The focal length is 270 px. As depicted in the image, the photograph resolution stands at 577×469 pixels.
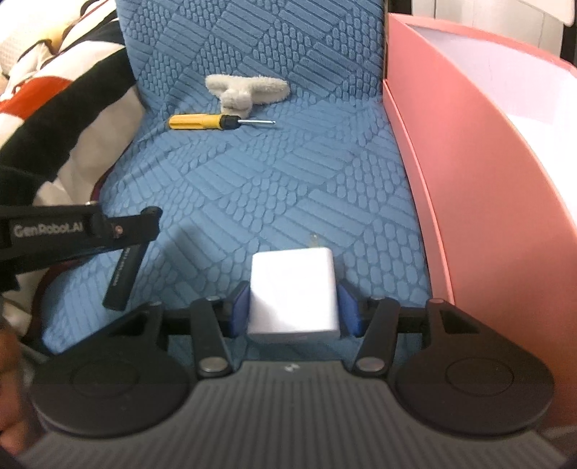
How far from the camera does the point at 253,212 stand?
0.801ft

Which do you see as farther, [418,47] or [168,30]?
[168,30]

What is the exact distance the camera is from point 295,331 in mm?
112

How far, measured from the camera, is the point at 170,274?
21.7cm

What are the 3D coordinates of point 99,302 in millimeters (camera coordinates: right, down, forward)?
(-189, 74, 202)

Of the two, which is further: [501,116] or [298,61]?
[298,61]

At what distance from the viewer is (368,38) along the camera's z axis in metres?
0.25

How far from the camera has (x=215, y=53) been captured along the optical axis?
0.937ft

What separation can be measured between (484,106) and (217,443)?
149mm

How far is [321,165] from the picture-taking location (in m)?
0.27

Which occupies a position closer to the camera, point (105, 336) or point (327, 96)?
point (105, 336)

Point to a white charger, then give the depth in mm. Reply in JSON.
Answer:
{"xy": [294, 292], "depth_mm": 123}

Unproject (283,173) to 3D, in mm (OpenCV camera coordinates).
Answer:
(-9, -54, 268)

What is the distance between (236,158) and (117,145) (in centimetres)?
20.1

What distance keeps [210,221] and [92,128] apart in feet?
0.77

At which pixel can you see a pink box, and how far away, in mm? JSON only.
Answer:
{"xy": [468, 180], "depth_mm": 116}

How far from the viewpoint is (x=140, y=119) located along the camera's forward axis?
0.34 meters

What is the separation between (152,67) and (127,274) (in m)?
0.30

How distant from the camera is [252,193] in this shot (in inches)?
10.16
